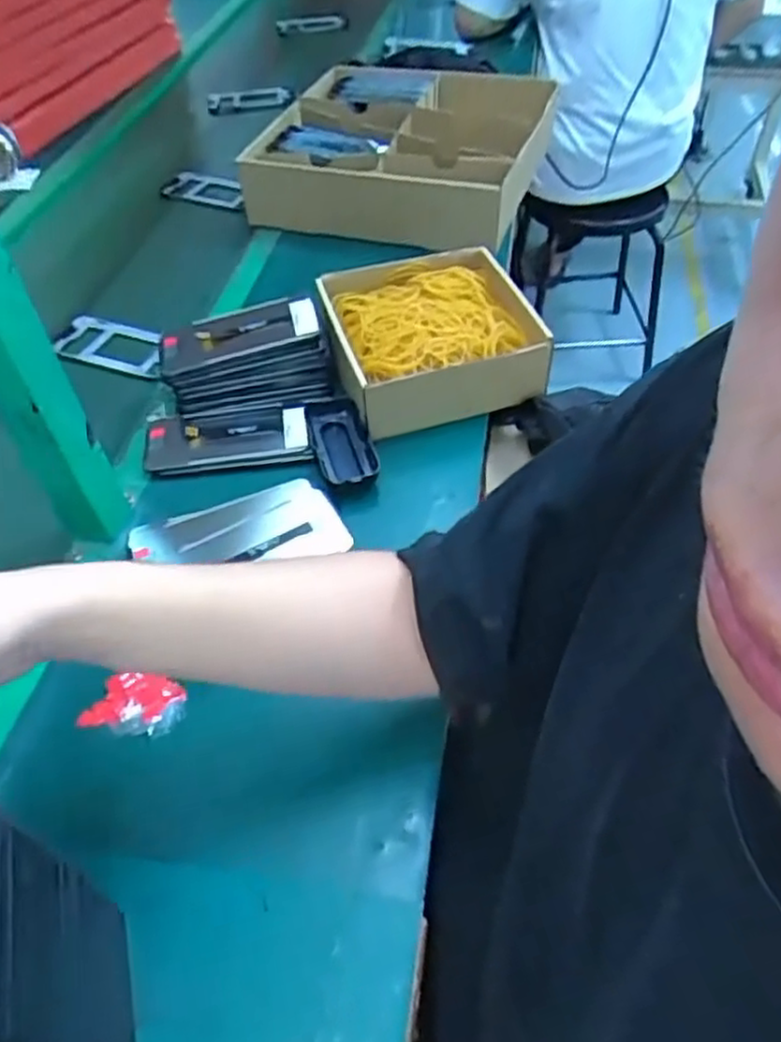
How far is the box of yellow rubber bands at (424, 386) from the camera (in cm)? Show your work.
Edges: (339, 378), (548, 327)
Physical size ≈ 22.0 cm
Apparent size = √((548 − 339)² + (378 − 327)²) = 215 px
Focal length ≈ 730 px
Depth = focal length × physical size ÷ apparent size = 730 × 22.0 ÷ 215 = 74.7 cm
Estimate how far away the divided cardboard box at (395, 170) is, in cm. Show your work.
Edges: (241, 152), (538, 168)
Physical size ≈ 42.5 cm
Apparent size = √((538 − 241)² + (168 − 152)²) = 297 px
Depth = focal length × physical size ÷ apparent size = 730 × 42.5 ÷ 297 = 104.5 cm
